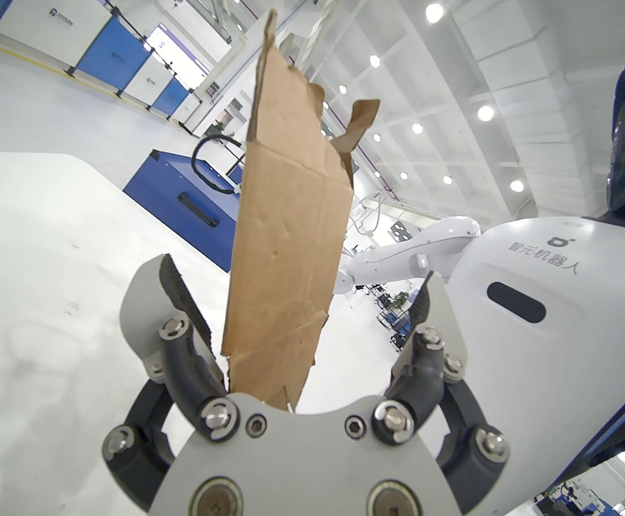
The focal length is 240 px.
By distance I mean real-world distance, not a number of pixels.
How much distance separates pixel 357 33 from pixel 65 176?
6493 millimetres

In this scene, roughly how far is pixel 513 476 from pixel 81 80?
5.20 meters

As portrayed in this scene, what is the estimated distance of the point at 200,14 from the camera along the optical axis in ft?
15.20

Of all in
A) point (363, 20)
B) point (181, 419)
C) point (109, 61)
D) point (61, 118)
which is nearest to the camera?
point (181, 419)

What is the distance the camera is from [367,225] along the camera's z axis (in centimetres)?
713.8

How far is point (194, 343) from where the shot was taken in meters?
0.08

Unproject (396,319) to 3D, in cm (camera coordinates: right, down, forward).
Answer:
(270.9, 164.0, 685.4)

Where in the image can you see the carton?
(293,194)

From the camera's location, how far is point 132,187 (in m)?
0.67

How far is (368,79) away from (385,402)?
279.61 inches

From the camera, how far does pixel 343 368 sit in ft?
9.42

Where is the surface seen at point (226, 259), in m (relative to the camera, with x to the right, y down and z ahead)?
(-0.253, -0.014, 0.758)

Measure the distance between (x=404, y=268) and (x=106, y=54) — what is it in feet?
16.27

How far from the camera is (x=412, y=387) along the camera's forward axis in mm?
70

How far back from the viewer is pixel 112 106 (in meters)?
3.24

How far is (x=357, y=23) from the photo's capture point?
4460 mm

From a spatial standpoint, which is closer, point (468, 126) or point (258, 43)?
point (468, 126)

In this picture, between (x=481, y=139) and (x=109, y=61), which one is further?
(x=481, y=139)
